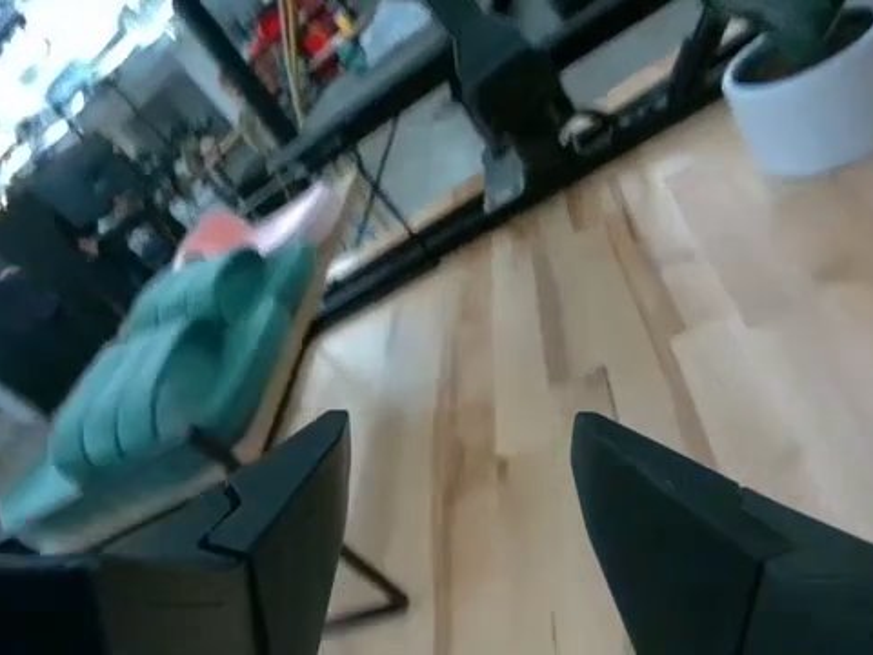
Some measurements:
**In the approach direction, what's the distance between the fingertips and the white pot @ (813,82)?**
30.0cm.

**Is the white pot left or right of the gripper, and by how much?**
Right by 24.1cm.

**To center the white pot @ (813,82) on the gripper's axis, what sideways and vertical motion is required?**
Right by 24.1cm; up by 7.8cm.

